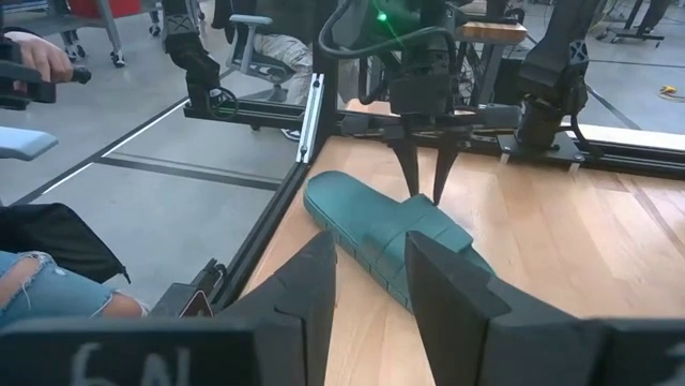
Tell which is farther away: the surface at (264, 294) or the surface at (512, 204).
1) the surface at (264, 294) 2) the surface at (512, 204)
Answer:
2
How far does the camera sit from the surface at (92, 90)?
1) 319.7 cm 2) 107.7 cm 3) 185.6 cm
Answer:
1
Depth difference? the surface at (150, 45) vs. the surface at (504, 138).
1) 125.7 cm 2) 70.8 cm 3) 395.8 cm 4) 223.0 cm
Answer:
3
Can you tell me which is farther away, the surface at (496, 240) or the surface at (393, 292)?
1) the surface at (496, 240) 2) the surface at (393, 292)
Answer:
1
